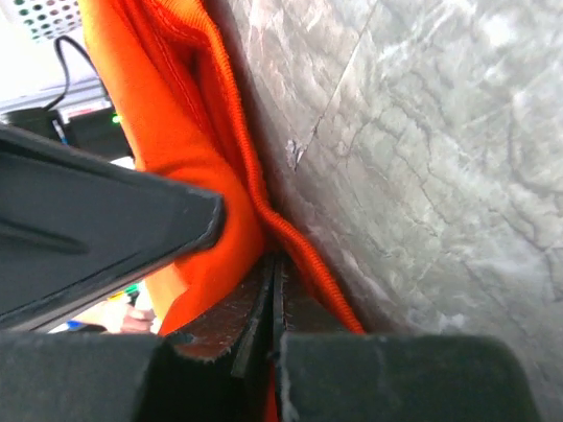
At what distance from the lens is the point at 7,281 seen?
0.10 meters

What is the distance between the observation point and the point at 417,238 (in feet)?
0.26

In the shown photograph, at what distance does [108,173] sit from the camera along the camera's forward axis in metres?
0.11

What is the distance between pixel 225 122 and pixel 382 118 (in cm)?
7.3

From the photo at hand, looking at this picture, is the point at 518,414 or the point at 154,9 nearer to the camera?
the point at 518,414

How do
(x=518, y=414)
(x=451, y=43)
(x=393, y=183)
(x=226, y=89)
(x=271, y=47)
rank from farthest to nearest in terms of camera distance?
(x=226, y=89)
(x=271, y=47)
(x=393, y=183)
(x=451, y=43)
(x=518, y=414)

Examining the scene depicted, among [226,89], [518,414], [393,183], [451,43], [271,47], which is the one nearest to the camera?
[518,414]

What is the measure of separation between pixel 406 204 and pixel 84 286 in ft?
0.26

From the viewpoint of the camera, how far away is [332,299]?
115 millimetres

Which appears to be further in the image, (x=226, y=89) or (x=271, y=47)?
(x=226, y=89)

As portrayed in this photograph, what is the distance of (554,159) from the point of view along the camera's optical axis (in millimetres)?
49

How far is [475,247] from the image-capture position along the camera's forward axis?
2.58 inches

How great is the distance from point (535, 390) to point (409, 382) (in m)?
0.05

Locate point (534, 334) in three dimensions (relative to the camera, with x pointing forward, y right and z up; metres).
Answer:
(0.061, 0.038, -0.019)

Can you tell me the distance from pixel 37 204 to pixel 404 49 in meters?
0.10

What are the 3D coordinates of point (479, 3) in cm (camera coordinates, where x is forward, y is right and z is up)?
(5.0, 2.5, 2.6)

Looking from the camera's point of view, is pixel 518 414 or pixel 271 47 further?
pixel 271 47

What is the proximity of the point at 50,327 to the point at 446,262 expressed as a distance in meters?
0.11

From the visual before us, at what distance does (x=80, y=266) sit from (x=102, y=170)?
2.5 centimetres

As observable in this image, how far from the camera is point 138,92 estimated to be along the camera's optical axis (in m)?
0.12

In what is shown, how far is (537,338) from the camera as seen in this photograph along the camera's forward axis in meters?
0.06

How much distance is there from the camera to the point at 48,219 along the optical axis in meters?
0.10

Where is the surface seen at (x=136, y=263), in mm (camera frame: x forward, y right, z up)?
(104, -37, -13)
